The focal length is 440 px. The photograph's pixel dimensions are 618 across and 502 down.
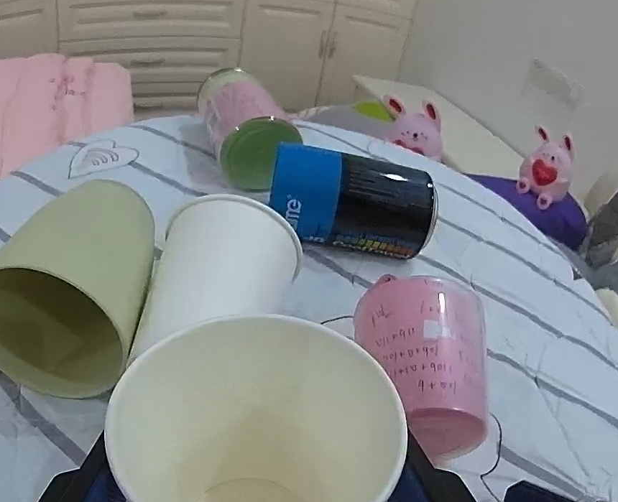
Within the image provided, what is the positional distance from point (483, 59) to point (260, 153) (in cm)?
154.4

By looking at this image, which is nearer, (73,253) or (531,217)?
(73,253)

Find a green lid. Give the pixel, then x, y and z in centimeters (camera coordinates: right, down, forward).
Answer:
(249, 131), at (-4.1, -8.7, 31.1)

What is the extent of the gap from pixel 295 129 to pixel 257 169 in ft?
0.14

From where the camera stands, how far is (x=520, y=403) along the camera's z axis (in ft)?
0.75

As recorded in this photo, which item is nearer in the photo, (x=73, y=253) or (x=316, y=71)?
(x=73, y=253)

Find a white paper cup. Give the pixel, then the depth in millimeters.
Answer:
(256, 454), 142 millimeters

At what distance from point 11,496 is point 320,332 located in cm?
14.2

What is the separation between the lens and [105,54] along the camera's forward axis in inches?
63.48

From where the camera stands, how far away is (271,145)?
12.56 inches

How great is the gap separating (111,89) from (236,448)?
1236 millimetres

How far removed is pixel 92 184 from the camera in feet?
0.69

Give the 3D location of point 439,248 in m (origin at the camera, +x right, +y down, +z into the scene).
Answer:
(0.102, -0.004, 0.337)

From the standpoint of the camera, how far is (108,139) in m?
0.37

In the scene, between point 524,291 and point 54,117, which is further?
point 54,117

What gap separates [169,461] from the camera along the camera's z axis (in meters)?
0.12

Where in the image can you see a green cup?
[62, 289]

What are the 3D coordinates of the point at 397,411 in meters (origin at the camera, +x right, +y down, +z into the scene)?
(0.023, 0.039, 0.104)

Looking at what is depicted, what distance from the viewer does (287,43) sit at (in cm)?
184.7

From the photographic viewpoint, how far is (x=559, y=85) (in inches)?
46.45
